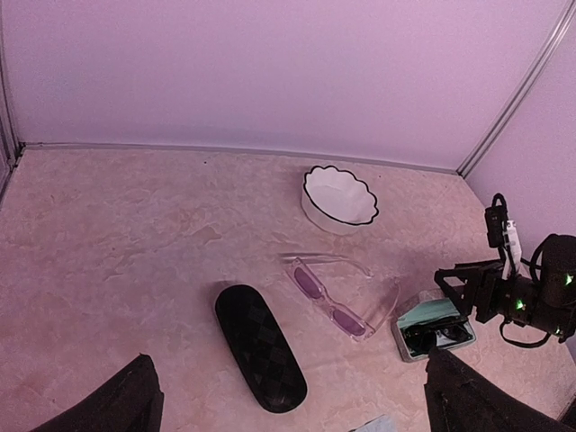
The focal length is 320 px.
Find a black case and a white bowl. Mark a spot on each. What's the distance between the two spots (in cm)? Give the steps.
Black case: at (256, 341), depth ≈ 32.8 cm
White bowl: at (338, 202), depth ≈ 57.8 cm
Gap in the image plane ≈ 20.6 cm
Depth gap = 57.8 - 32.8 = 25.0 cm
Distance = sqrt(gap in the image plane^2 + depth gap^2) = sqrt(20.6^2 + 25.0^2) = 32.4 cm
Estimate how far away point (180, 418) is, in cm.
27.3
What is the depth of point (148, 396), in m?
0.085
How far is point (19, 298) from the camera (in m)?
0.282
